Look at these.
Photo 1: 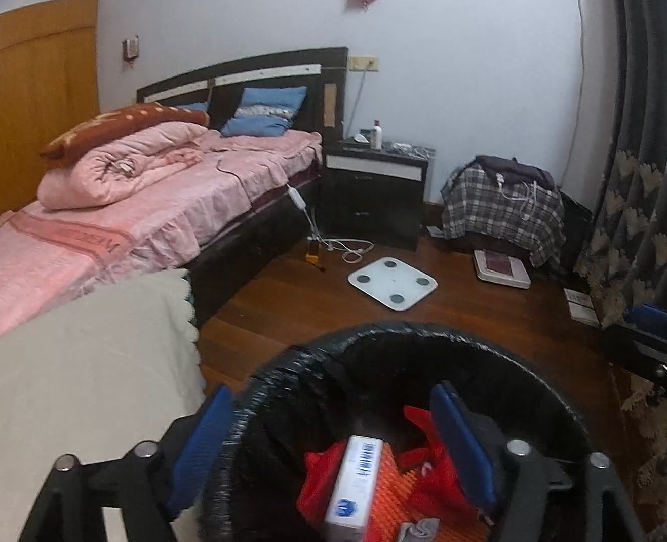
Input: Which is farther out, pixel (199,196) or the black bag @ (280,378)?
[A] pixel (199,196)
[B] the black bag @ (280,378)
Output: [A]
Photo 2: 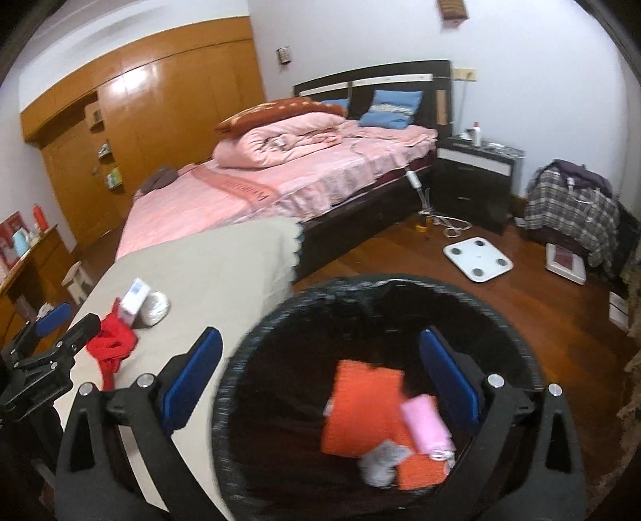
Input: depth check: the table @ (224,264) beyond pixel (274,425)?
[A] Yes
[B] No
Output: [A]
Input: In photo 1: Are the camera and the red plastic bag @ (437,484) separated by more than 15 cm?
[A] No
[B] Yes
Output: [B]
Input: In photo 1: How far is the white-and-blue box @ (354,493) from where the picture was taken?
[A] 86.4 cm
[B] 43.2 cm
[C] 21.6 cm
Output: [C]
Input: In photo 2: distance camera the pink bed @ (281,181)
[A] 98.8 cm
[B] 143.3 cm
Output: [A]
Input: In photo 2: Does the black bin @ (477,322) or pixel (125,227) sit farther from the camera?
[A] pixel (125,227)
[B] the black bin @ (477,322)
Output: [A]
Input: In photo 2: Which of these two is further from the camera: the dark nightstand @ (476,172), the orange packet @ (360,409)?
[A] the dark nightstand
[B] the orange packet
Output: [A]
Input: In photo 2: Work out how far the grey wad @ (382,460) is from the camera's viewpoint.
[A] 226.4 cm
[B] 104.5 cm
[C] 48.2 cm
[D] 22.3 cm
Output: [D]
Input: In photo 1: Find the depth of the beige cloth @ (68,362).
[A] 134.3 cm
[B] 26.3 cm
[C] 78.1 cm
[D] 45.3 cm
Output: [B]
